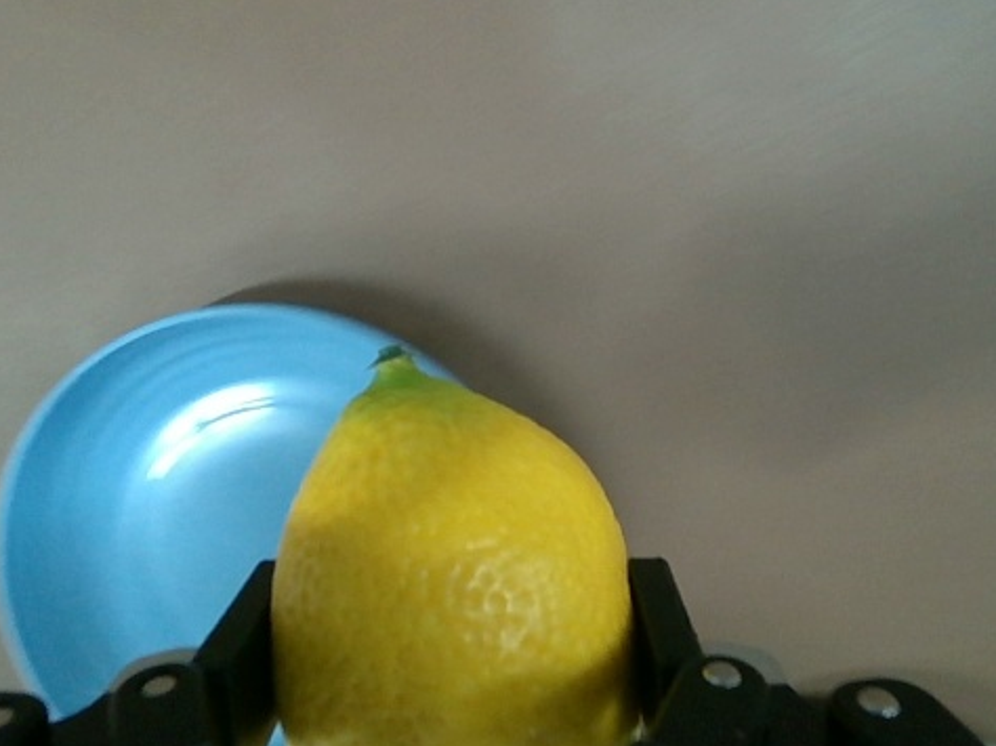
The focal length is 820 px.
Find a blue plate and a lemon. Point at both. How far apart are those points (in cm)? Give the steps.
Blue plate: at (156, 471), depth ~ 27.9 cm
Lemon: at (450, 623), depth ~ 11.0 cm
Gap in the image plane ~ 11.7 cm
Depth gap = 27.9 - 11.0 = 16.9 cm
Straight-line distance = sqrt(gap in the image plane**2 + depth gap**2) = sqrt(11.7**2 + 16.9**2) = 20.6 cm
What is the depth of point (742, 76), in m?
0.25
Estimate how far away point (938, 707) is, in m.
0.10
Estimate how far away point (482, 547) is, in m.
0.11
